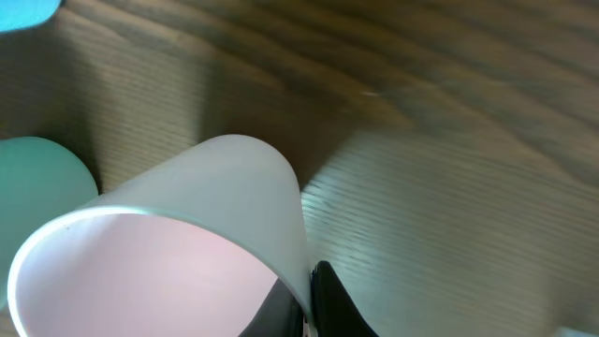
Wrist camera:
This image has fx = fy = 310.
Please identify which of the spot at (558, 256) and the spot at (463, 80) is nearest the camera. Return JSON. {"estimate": "spot at (463, 80)"}
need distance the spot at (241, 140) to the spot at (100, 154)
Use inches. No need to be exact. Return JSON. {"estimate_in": 3}
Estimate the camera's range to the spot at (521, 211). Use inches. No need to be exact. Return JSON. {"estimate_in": 6}
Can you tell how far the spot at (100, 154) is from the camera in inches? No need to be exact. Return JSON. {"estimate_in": 6}
